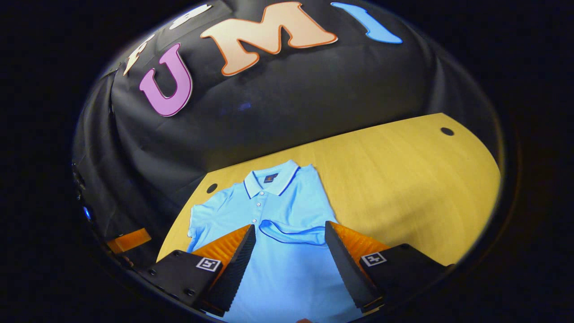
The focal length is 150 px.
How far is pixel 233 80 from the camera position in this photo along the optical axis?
1.067 ft

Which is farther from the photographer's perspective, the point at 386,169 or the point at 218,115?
the point at 218,115

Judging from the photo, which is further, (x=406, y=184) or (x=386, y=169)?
(x=386, y=169)

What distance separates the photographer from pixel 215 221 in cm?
30.7

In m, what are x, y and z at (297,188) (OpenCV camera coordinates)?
(0.023, 0.058, 0.319)

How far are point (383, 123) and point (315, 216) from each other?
0.408 m

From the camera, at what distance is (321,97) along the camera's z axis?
357mm

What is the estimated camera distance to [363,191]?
22.7 cm

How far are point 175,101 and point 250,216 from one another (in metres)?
0.483

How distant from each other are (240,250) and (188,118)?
1.675ft

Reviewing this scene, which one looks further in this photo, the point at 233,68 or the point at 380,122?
the point at 380,122

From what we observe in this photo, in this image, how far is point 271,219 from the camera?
0.259 meters

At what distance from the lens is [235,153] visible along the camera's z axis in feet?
1.642

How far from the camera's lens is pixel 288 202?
0.937 feet

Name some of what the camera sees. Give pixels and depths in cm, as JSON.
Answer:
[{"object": "blue shirt", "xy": [287, 215], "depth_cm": 25.9}]

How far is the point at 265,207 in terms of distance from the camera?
0.980 ft

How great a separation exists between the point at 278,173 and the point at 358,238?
0.306 m

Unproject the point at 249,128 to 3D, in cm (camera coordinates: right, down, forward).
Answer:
(-12.0, -13.3, 43.2)
